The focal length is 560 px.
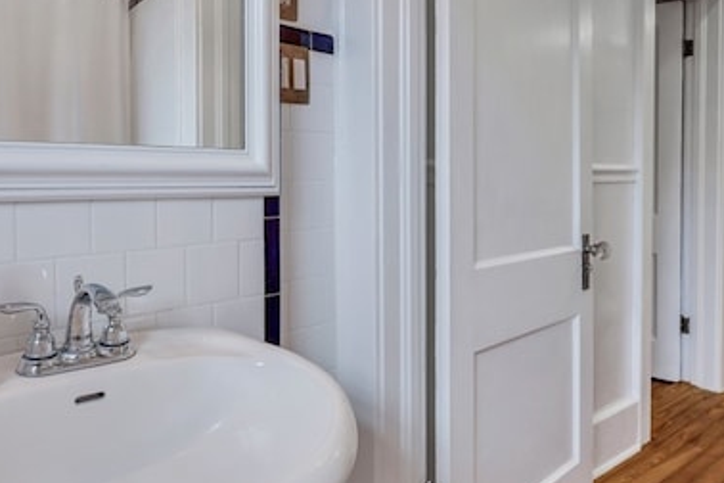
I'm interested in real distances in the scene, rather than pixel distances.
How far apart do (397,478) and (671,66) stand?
7.95 feet

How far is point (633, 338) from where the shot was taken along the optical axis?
2.30 metres

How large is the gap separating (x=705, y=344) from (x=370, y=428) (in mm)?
2268

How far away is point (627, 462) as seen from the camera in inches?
89.2

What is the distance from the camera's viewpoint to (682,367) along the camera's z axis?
295cm

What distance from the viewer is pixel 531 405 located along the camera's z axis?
1535 mm

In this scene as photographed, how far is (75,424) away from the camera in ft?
2.42

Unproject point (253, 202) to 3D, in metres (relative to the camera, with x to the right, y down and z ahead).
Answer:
(-0.21, -0.08, 1.04)

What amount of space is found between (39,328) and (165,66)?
490mm

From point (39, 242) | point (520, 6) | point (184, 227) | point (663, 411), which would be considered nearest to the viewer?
point (39, 242)

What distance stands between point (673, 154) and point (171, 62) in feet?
8.37

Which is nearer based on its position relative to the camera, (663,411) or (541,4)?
(541,4)

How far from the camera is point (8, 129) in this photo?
0.75 metres

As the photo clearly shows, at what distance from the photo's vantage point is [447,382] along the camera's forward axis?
1269mm

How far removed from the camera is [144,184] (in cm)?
87

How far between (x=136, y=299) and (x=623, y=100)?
1901 millimetres

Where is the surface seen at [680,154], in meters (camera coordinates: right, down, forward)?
(1.46, -0.42, 2.76)

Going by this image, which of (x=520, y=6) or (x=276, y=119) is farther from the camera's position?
(x=520, y=6)

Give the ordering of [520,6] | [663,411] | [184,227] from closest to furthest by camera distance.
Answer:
[184,227] → [520,6] → [663,411]

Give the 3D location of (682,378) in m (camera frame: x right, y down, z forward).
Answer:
(1.51, 0.63, 2.97)

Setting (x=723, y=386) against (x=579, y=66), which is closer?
(x=579, y=66)

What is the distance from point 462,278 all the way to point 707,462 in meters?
1.60

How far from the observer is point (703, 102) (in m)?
2.65
